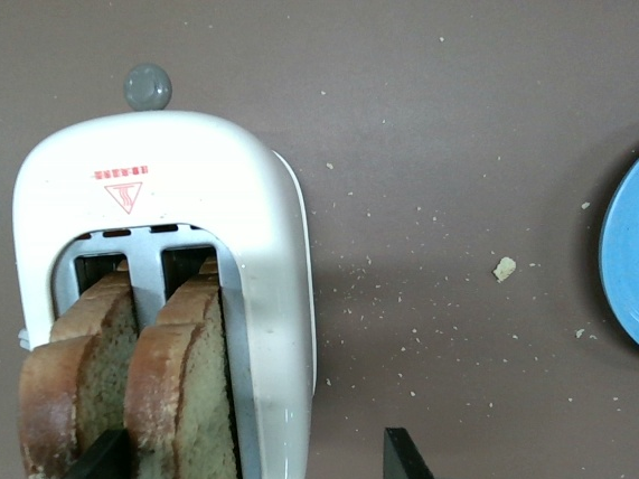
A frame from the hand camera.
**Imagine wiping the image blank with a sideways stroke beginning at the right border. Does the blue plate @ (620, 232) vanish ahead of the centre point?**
Yes.

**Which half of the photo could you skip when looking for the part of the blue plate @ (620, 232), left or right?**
Left.

